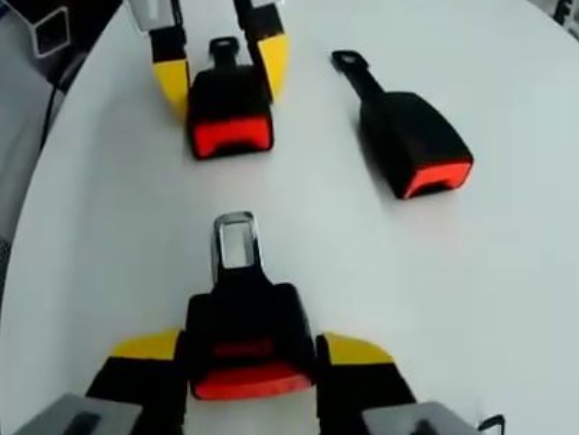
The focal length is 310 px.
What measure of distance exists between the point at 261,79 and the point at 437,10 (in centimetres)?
36.5

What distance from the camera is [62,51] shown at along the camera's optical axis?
1182 mm

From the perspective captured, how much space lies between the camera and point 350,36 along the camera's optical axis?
26.8cm

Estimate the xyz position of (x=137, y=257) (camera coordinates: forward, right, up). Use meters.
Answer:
(0.147, -0.080, -0.022)

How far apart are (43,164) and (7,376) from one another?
163mm

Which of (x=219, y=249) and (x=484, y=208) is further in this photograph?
(x=484, y=208)

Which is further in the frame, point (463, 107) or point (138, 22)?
point (463, 107)

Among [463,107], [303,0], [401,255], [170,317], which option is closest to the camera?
[170,317]

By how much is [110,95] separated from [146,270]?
0.175 meters

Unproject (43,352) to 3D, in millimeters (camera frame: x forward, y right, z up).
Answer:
(114, -130, -78)

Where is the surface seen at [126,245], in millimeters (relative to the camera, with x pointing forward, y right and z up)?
(151, -90, -17)

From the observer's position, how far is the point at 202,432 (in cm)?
10.7

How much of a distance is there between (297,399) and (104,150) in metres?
0.200

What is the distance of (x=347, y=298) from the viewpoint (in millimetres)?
142

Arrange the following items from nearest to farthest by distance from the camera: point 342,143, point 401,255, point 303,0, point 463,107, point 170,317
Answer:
point 170,317
point 401,255
point 342,143
point 463,107
point 303,0

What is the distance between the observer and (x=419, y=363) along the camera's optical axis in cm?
12.6

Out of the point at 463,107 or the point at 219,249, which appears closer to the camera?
the point at 219,249

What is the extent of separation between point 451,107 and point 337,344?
214 mm

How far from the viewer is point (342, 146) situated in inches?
7.45

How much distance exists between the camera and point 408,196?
6.43 inches

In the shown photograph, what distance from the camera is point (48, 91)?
21.1 centimetres

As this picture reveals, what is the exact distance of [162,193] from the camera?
0.168m

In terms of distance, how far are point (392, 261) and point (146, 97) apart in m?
0.218
